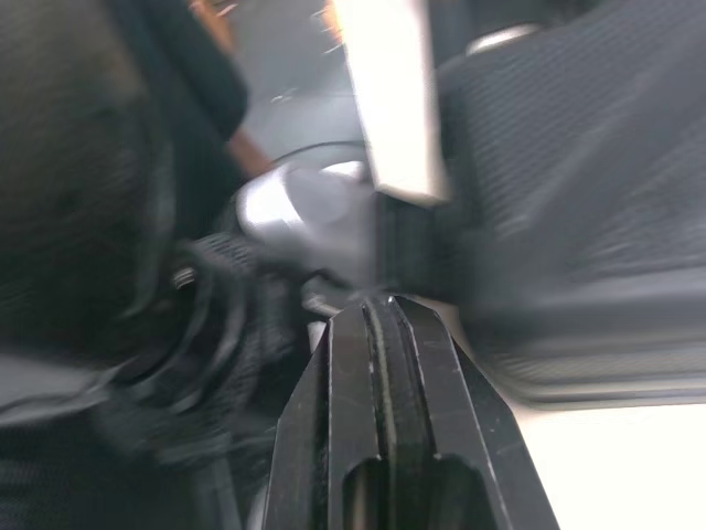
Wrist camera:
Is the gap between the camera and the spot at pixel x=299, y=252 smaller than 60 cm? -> yes
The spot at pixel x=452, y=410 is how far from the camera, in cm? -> approx. 6.2 cm
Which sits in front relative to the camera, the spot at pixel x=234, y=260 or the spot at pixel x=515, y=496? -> the spot at pixel x=515, y=496
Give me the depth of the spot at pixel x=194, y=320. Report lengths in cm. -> approx. 19.2 cm
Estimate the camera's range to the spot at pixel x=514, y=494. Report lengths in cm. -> approx. 5.4 cm
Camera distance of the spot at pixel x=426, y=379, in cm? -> approx. 6.5 cm
